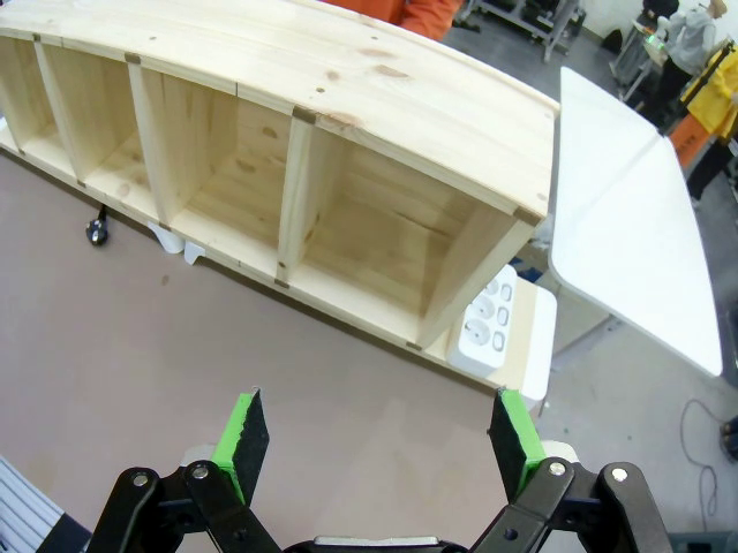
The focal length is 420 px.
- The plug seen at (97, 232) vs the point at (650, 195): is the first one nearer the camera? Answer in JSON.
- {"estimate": true}
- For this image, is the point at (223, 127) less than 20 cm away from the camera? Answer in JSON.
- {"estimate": false}
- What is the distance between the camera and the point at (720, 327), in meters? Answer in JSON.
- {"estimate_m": 2.31}
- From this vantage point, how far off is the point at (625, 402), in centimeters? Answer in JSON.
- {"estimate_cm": 175}
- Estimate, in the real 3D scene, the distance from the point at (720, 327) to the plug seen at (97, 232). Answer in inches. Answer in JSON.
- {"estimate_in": 139}
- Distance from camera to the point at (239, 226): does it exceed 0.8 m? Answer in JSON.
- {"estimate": false}
